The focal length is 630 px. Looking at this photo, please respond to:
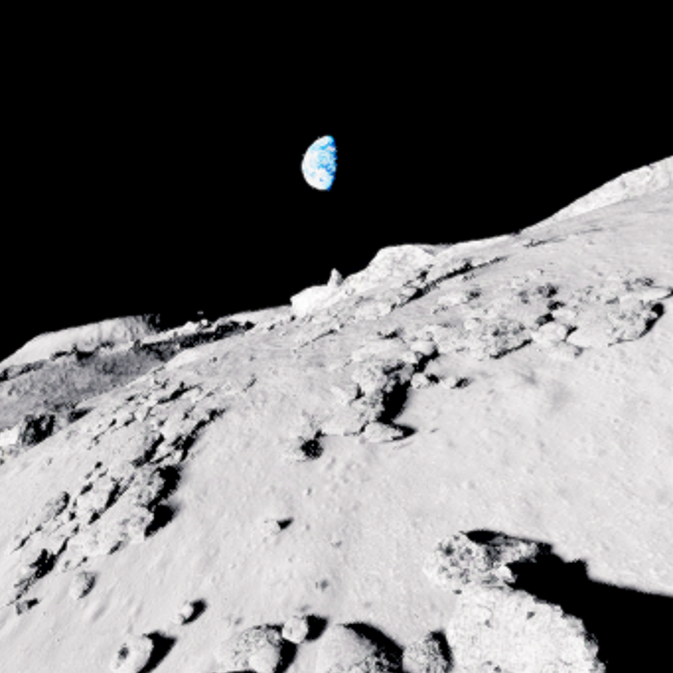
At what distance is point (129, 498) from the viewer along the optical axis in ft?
58.8

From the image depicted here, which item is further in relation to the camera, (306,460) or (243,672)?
(306,460)

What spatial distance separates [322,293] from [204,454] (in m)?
19.6

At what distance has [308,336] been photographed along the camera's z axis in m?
26.3

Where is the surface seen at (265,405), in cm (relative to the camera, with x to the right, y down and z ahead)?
(-254, 230, 2134)

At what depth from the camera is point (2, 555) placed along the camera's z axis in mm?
19832

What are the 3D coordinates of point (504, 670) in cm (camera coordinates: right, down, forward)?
(213, 451, 971)

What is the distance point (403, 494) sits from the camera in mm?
14389

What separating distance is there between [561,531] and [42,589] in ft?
42.4

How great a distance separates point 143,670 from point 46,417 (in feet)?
89.2

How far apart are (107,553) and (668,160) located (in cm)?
2781

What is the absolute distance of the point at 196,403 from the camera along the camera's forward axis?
25182 millimetres

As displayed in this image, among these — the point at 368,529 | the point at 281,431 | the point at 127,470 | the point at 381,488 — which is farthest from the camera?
the point at 127,470

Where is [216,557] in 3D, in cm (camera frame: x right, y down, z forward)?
(-285, 499, 1459)

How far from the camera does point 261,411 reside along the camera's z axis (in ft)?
68.9

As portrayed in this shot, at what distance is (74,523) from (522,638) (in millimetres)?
14565

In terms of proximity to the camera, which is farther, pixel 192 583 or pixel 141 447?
pixel 141 447

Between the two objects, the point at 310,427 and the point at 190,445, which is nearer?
the point at 310,427

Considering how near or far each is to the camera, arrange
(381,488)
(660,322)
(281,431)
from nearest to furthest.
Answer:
(381,488)
(660,322)
(281,431)

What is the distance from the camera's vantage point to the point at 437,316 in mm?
22409

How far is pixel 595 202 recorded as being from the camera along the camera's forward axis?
104 feet

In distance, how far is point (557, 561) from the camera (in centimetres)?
1171

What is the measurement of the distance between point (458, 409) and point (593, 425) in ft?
10.5
